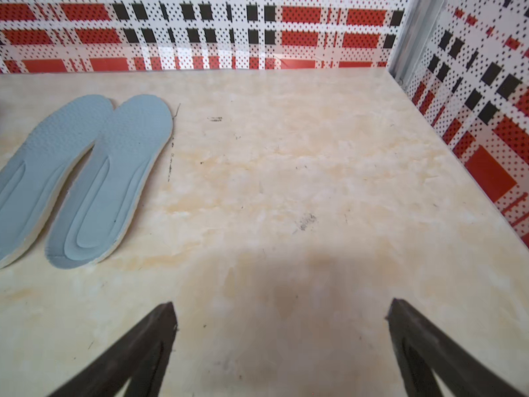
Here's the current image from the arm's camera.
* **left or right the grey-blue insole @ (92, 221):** Left
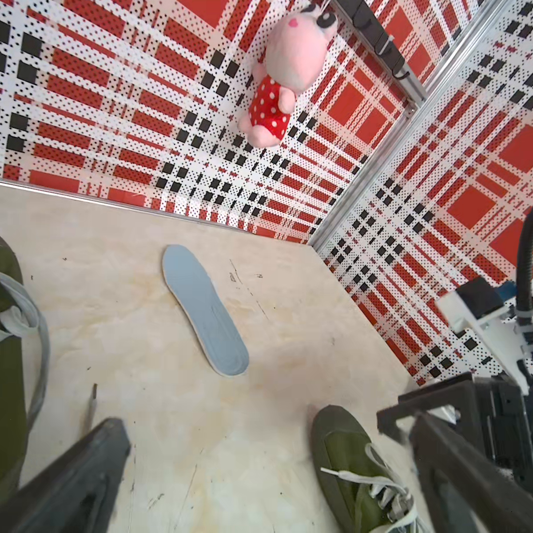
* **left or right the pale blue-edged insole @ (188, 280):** Left
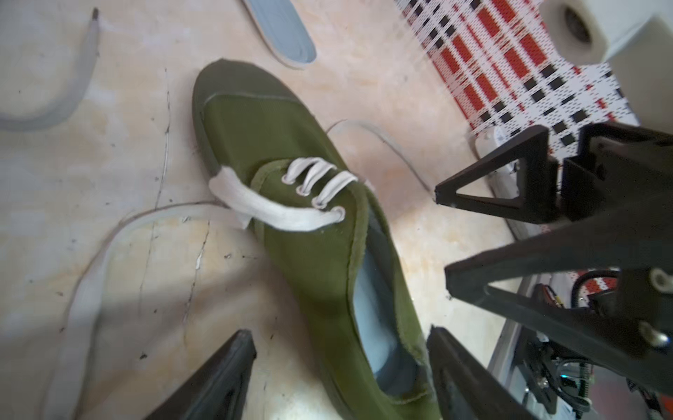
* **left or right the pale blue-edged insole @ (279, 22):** Left
